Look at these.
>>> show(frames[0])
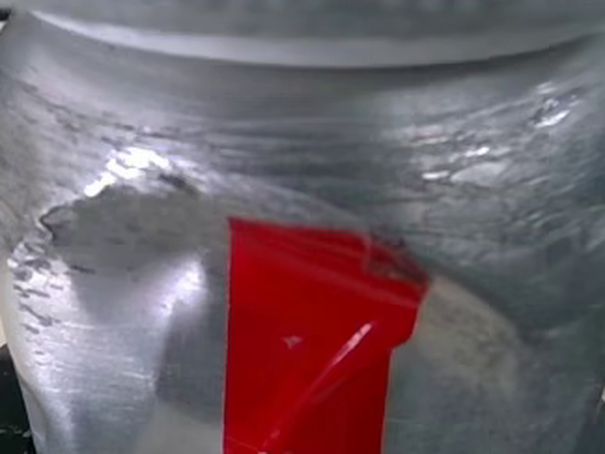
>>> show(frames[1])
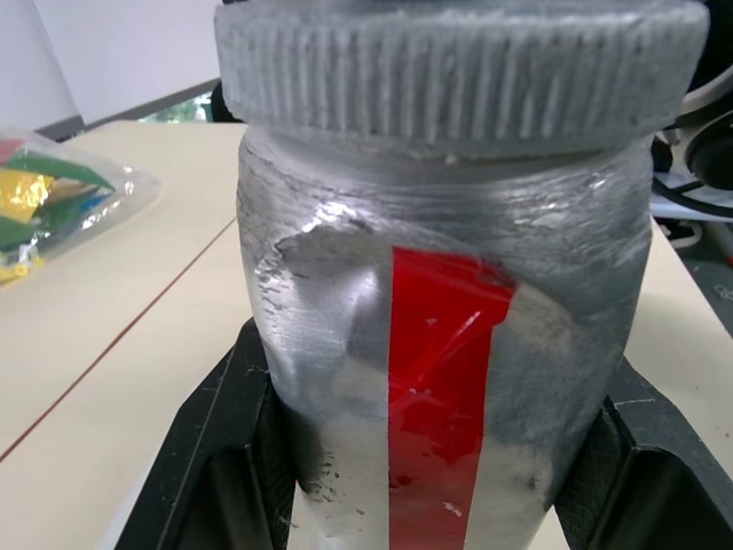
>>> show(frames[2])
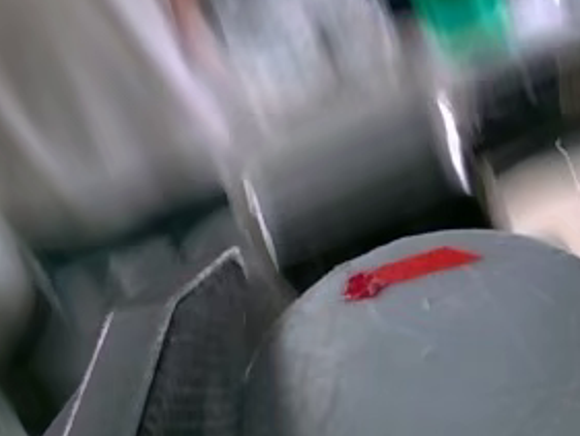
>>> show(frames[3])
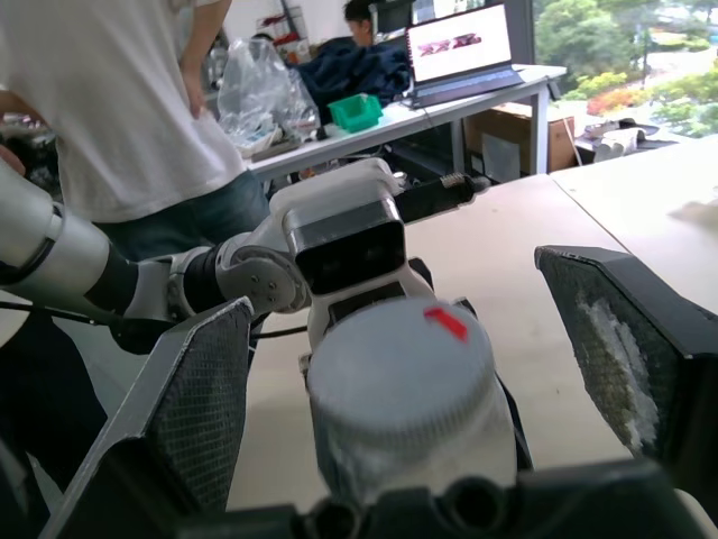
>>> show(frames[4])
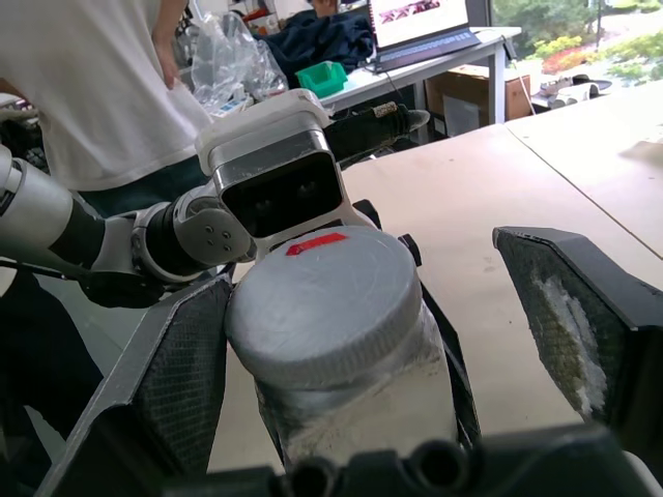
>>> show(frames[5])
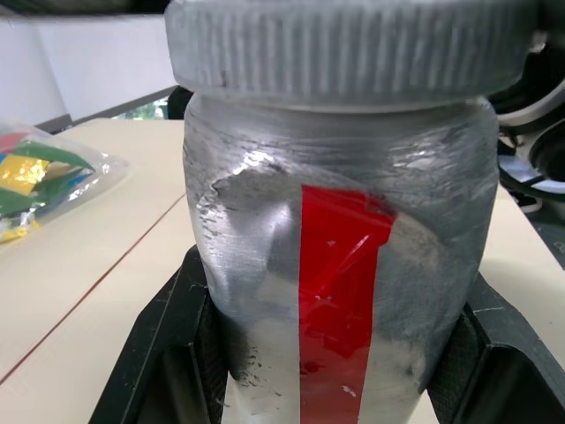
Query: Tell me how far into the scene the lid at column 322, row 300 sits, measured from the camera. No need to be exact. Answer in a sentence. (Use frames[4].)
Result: Seen from the camera, the lid at column 322, row 300 lies at a depth of 0.09 metres.
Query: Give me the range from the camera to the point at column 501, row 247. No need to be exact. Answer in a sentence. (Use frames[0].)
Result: The picture puts the point at column 501, row 247 at a depth of 0.06 metres.
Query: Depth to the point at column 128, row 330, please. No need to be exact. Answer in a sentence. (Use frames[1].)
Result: Along the camera's viewing axis, the point at column 128, row 330 is 0.28 metres out.
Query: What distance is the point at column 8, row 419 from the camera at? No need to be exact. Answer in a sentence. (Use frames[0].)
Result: In camera coordinates, the point at column 8, row 419 has a depth of 0.06 metres.
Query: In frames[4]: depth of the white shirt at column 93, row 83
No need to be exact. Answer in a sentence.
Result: The scene depth at the white shirt at column 93, row 83 is 0.95 metres.
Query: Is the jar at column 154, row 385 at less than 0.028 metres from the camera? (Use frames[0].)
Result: no
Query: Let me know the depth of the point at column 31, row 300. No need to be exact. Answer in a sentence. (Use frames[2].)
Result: The point at column 31, row 300 is at a depth of 0.33 metres.
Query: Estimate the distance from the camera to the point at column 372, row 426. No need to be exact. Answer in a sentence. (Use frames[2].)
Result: From where the picture was taken, the point at column 372, row 426 is about 0.08 metres away.
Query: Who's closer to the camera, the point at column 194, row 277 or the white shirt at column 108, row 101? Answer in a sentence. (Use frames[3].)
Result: In the comparison between the point at column 194, row 277 and the white shirt at column 108, row 101, the closer to the camera is the point at column 194, row 277.
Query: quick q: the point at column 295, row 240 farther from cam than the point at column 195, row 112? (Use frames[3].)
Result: no
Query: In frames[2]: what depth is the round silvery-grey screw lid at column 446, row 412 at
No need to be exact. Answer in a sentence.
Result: Measured from the camera, the round silvery-grey screw lid at column 446, row 412 is 0.08 metres away.
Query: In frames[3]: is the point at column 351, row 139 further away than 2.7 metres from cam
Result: no
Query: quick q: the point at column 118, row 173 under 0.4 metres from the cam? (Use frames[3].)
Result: no
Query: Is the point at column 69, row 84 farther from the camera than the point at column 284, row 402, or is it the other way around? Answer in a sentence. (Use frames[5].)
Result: In terms of distance to the camera, between the point at column 69, row 84 and the point at column 284, row 402 the larger belongs to the point at column 69, row 84.
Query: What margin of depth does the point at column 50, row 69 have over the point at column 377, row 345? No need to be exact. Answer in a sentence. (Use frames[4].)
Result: The depth of the point at column 50, row 69 minus the depth of the point at column 377, row 345 comes out to 0.84 metres.
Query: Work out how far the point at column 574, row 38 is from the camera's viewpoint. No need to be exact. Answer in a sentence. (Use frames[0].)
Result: The point at column 574, row 38 sits 0.06 metres from the camera.
